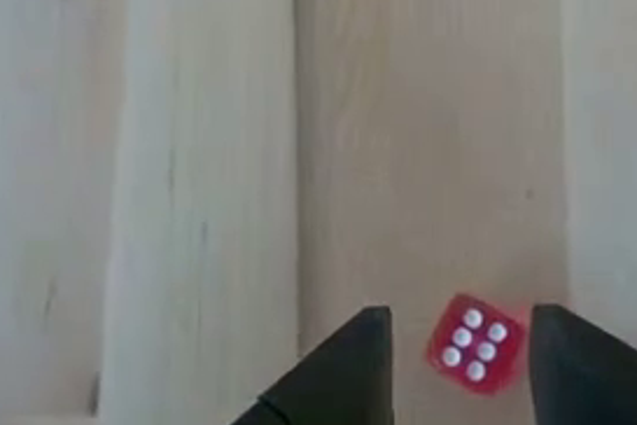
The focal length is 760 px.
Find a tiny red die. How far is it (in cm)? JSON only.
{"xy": [474, 344], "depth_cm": 12.7}
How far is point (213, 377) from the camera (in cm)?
14.2
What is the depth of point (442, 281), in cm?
14.0
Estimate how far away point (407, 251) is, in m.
0.14
